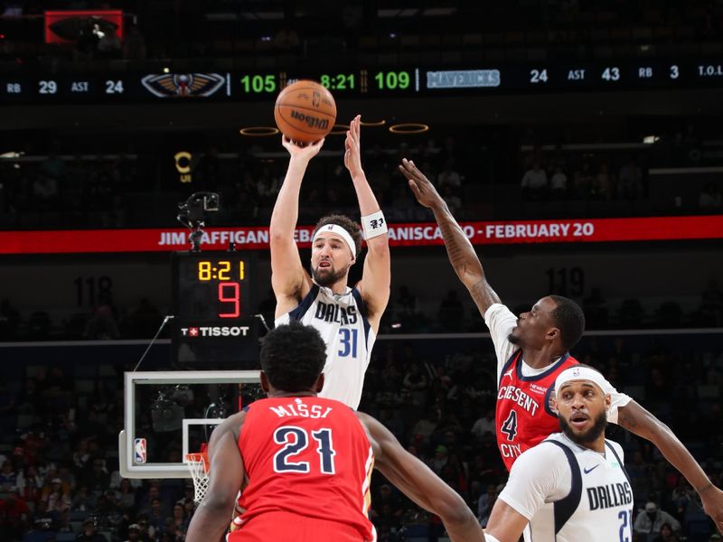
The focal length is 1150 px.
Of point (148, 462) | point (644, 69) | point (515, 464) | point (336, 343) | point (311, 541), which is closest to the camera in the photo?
point (311, 541)

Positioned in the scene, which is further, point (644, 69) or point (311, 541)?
point (644, 69)

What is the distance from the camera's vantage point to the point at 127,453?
10.1 m

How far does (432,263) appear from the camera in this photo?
22.8m

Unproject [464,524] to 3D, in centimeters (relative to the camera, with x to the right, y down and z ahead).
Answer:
(33, 82, 374)

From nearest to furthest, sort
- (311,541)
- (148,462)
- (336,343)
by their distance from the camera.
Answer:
(311,541), (336,343), (148,462)

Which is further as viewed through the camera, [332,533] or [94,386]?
[94,386]

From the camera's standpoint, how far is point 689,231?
19234 mm

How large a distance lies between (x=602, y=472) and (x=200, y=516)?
1.89 m

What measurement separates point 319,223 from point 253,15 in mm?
19045

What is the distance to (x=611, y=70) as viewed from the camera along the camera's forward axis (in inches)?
746

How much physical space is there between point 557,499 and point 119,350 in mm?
16368

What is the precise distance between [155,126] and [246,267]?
42.4 feet

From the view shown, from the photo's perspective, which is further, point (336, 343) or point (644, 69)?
point (644, 69)

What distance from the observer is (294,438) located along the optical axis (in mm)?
3633

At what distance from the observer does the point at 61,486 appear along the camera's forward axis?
15922mm

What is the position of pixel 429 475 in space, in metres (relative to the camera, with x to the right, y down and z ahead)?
(0.22, 0.66, 3.74)

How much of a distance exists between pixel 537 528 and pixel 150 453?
6.60 metres

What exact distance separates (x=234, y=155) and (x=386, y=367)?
18.7ft

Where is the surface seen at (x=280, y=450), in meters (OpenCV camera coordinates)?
(-0.25, 0.56, 3.62)

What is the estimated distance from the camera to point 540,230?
19266mm

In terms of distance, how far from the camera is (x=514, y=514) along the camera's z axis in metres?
4.48

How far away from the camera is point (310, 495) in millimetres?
3578
